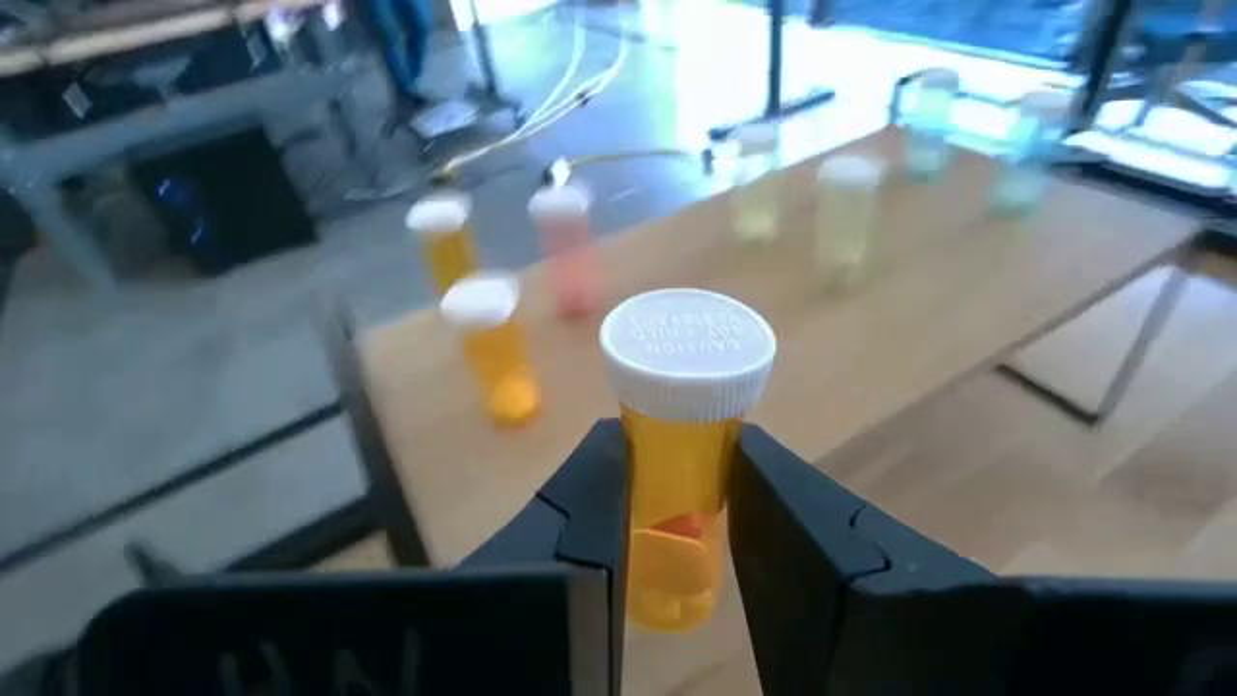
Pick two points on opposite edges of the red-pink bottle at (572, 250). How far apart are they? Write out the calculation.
True span: about 6.4 cm
Edges: (553, 185), (590, 309)
Span in pixels = sqrt((590 - 553)^2 + (309 - 185)^2) = 129 px
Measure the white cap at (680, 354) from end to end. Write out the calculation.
True span: about 2.5 cm
Edges: (604, 354), (774, 354)
Span in pixels = 774 - 604 = 170 px
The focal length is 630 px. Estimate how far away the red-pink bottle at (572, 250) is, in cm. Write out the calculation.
Depth = focal length * true span / span in pixels = 630 * 6.4 / 129 = 31.3 cm
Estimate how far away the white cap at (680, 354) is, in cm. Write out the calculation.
Depth = focal length * true span / span in pixels = 630 * 2.5 / 170 = 9.3 cm
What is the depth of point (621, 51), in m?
3.450
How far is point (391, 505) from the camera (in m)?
0.202
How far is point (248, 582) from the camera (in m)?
0.035
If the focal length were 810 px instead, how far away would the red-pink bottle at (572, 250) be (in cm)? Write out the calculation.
Depth = focal length * true span / span in pixels = 810 * 6.4 / 129 = 40.2 cm
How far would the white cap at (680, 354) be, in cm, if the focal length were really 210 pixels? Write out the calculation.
Depth = focal length * true span / span in pixels = 210 * 2.5 / 170 = 3.1 cm
